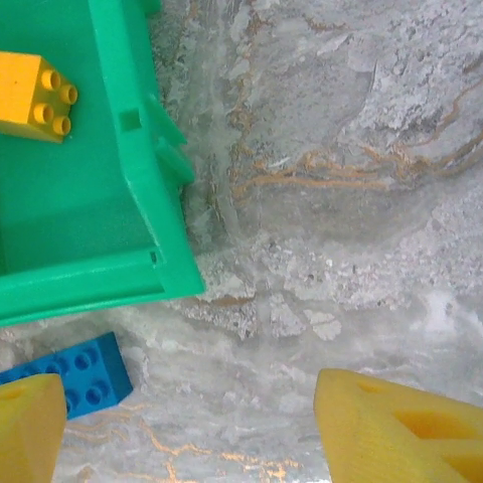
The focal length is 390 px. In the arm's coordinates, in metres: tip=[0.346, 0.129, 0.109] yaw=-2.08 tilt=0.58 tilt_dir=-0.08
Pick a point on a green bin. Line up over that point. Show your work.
Green bin: pixel (62, 292)
Spot straight below the gripper: (242, 333)
Offset right in the picture ≈ -0.069 m
Offset up in the picture ≈ 0.022 m
Picture right, in the arm's axes = (cos(yaw), sin(yaw)) = (cos(-2.08), sin(-2.08)) = (-0.487, -0.873)
Picture up, in the arm's axes = (-sin(yaw), cos(yaw)) = (0.873, -0.487)
Move = offset right × picture right + offset up × picture up = -0.069 × (-0.487, -0.873) + 0.022 × (0.873, -0.487) = (0.053, 0.050) m
Goal = tip + move = (0.346, 0.129) + (0.053, 0.050) = (0.399, 0.179) m
Length of the move = √(0.053² + 0.050²) = 0.073 m
Lined up to begin with (within 0.02 m)? 0.073 ≥ 0.02, so no
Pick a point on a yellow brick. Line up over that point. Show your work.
Yellow brick: pixel (13, 93)
Spot straight below the gripper: (242, 333)
Offset right in the picture ≈ -0.095 m
Offset up in the picture ≈ 0.112 m
Picture right, in the arm's axes = (cos(yaw), sin(yaw)) = (cos(-2.08), sin(-2.08)) = (-0.487, -0.873)
Picture up, in the arm's axes = (-sin(yaw), cos(yaw)) = (0.873, -0.487)
Move = offset right × picture right + offset up × picture up = -0.095 × (-0.487, -0.873) + 0.112 × (0.873, -0.487) = (0.144, 0.028) m
Goal = tip + move = (0.346, 0.129) + (0.144, 0.028) = (0.490, 0.157) m
Length of the move = √(0.144² + 0.028²) = 0.147 m
Lined up to begin with (within 0.02 m)? 0.147 ≥ 0.02, so no
